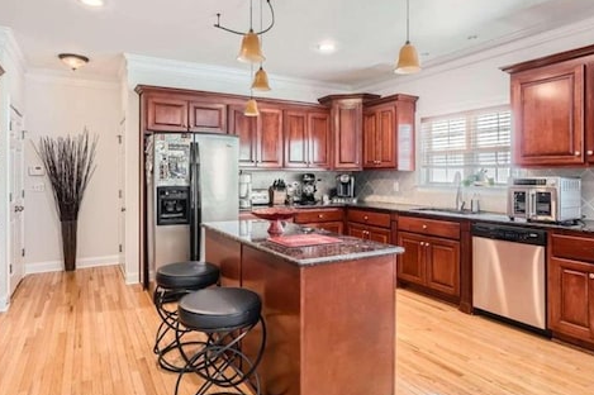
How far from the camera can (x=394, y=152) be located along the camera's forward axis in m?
5.04

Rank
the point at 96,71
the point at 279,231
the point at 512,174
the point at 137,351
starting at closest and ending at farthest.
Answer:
1. the point at 279,231
2. the point at 137,351
3. the point at 512,174
4. the point at 96,71

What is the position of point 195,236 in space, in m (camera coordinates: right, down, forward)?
(-1.12, 0.42, 4.22)

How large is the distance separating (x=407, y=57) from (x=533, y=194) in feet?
6.22

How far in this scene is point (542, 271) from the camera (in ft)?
10.6

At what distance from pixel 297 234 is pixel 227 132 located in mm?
2600

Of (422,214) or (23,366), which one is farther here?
(422,214)

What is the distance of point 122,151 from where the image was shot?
5018mm

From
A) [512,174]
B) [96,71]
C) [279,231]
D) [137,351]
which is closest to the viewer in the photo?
[279,231]

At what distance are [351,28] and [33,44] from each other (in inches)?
129

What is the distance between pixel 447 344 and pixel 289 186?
3174 millimetres

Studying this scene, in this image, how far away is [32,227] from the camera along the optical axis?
4.94m

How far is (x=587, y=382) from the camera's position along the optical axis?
261cm

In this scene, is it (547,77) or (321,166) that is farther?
(321,166)

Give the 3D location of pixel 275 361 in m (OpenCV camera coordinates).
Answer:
(-0.12, 0.88, 2.14)

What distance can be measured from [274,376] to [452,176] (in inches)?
139

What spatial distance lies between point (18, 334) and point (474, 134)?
4876mm

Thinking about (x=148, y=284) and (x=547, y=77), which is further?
(x=148, y=284)

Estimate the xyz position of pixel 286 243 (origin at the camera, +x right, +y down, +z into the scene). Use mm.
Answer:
(-62, 257, 2205)

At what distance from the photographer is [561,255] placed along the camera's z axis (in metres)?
3.13

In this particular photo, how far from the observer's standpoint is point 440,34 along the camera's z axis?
12.3ft

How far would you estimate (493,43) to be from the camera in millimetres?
3982

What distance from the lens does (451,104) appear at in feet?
15.2
